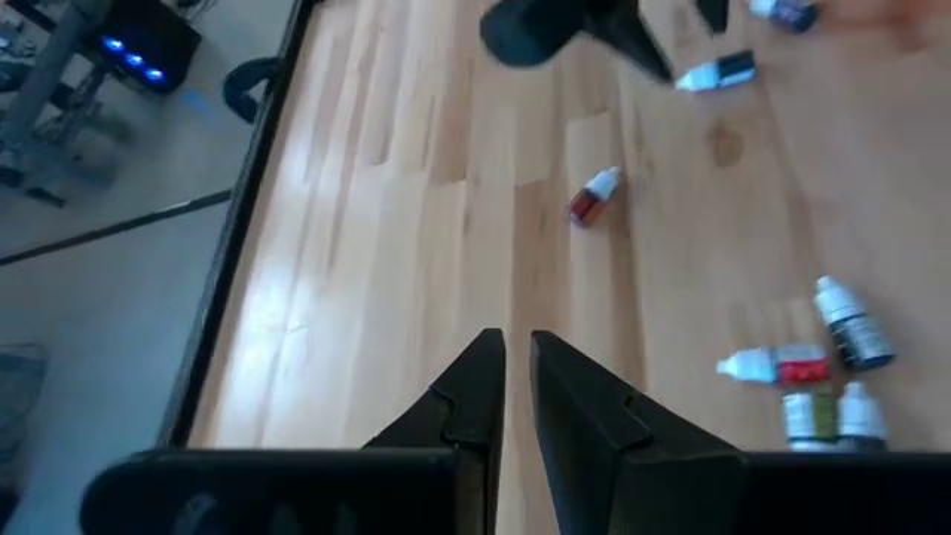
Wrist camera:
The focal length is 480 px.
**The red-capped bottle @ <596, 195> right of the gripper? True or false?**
true

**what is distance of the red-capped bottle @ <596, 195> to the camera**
approx. 324 millimetres

